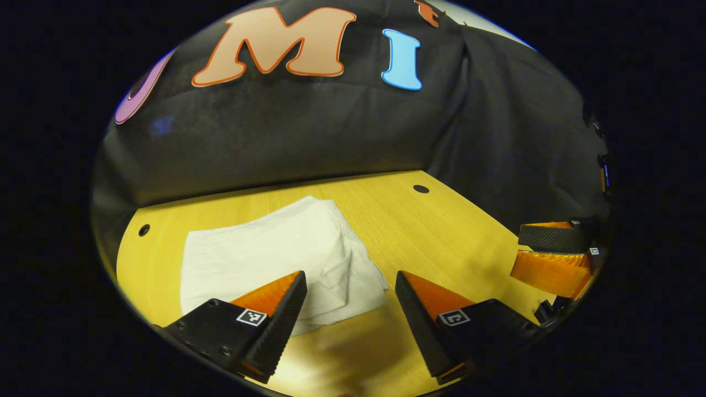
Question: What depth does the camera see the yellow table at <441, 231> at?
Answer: 0.367 m

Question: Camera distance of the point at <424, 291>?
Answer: 0.103 m

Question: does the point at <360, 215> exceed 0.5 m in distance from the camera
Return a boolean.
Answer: false

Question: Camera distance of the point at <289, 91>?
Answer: 0.272 m

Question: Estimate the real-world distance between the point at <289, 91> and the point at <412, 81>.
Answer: 0.336 m

